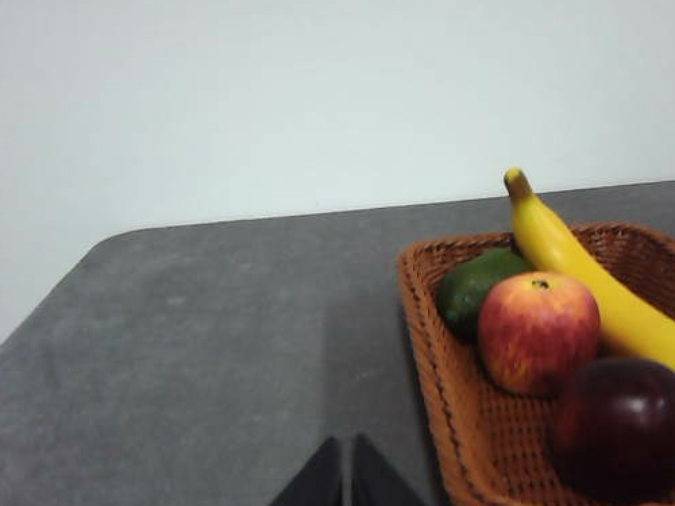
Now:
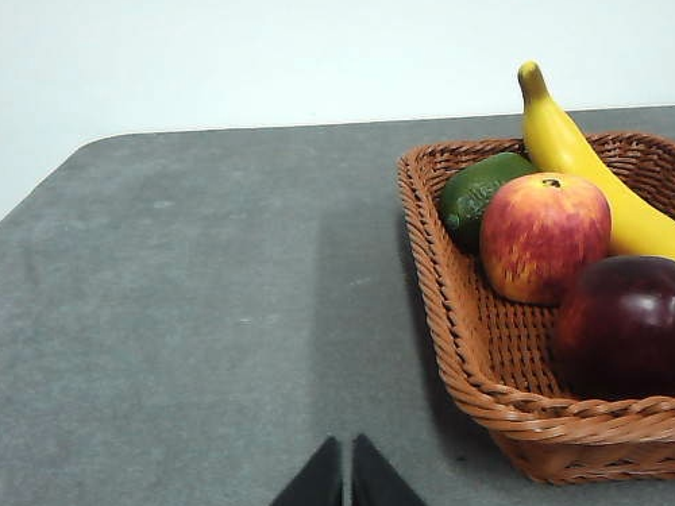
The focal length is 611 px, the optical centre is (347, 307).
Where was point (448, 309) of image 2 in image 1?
[449, 415]
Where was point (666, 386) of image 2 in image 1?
[662, 482]
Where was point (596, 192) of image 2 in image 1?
[583, 291]
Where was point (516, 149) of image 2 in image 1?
[507, 243]
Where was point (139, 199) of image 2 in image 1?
[153, 295]
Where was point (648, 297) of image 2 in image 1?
[637, 400]
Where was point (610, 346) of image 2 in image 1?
[605, 446]
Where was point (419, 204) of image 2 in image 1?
[417, 304]
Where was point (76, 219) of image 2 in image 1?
[93, 318]
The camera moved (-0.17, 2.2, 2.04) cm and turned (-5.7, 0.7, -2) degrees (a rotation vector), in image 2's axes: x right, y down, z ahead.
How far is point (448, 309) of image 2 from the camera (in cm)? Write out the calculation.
Same point in image 1: (449, 415)
Lens distortion: small
With the camera's turn undone = (449, 415) rotated by (5.7, -0.7, 2) degrees = (437, 356)
Parallax in y = 356 - 309 = 47 px
Pixels from centre = 356 - 307 = 49 px
Depth = (focal length × move down - pixels from centre × move ahead) / parallax = (611 × 2.2 - 49 × 2.04) / 47 = (1344.2 - 99.96) / 47 = 1244.24 / 47 = 26.5 cm
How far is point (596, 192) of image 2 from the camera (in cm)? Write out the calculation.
Same point in image 1: (583, 291)
Lens distortion: small
With the camera's turn undone = (583, 291) rotated by (5.7, -0.7, 2) degrees = (578, 238)
Parallax in y = 238 - 192 = 46 px
Pixels from centre = 238 - 307 = -69 px
Depth = (focal length × move down - pixels from centre × move ahead) / parallax = (611 × 2.2 - (-69) × 2.04) / 46 = (1344.2 - (-140.76)) / 46 = 1484.96 / 46 = 32.3 cm
